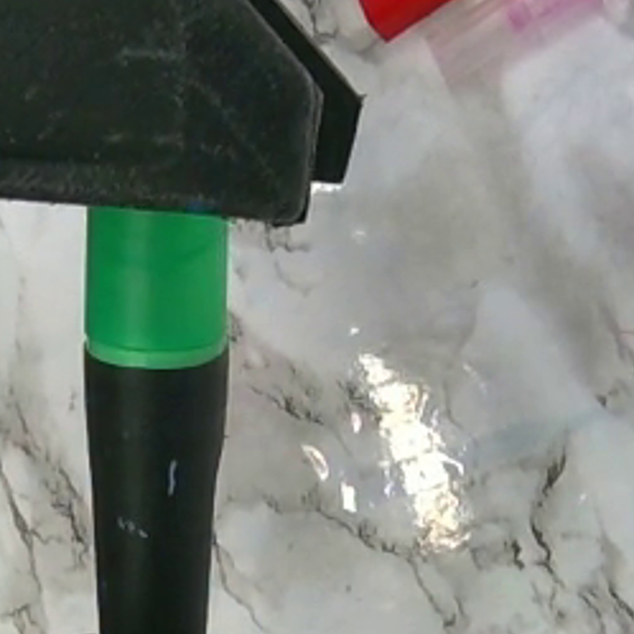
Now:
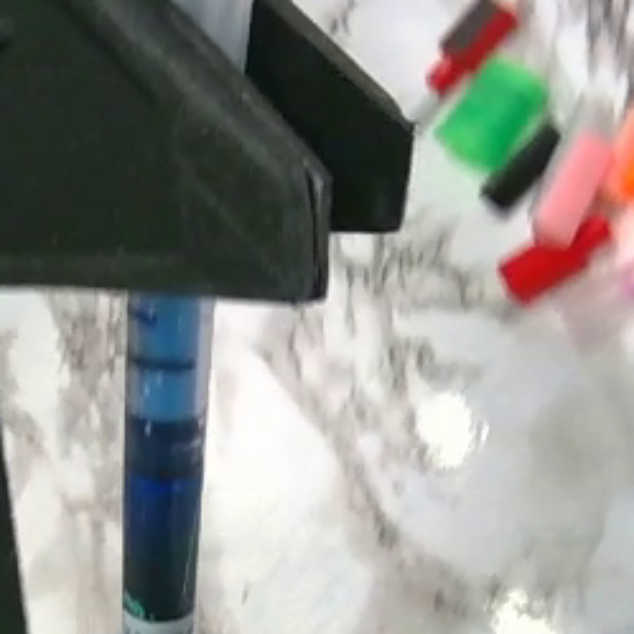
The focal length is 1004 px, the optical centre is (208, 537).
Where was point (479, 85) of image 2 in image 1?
out of view
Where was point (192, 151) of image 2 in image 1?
moved
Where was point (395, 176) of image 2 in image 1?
moved
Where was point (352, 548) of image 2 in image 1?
hidden
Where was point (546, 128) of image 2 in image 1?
out of view
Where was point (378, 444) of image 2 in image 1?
hidden
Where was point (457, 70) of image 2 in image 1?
out of view
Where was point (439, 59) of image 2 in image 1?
out of view
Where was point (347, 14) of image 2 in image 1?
out of view
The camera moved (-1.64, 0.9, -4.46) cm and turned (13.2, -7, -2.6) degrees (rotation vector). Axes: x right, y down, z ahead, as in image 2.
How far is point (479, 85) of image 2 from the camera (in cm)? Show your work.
In image 1: out of view, so can't triangulate
Depth ~ 32.5 cm
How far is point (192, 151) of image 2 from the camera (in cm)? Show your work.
In image 1: it moved, so can't triangulate
Depth ~ 9.3 cm
